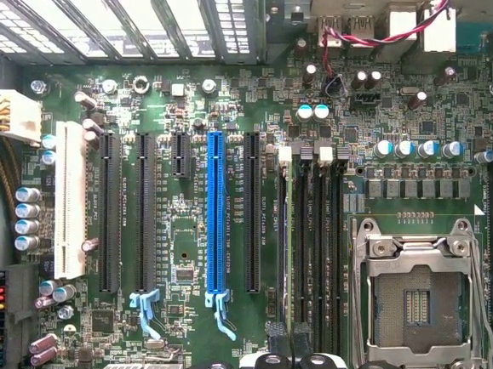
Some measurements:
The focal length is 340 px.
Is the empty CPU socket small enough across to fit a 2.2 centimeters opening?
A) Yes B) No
B)
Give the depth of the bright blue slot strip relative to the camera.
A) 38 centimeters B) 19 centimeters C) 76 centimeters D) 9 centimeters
B)
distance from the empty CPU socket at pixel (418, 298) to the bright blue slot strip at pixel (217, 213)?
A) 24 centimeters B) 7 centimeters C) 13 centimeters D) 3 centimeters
C)
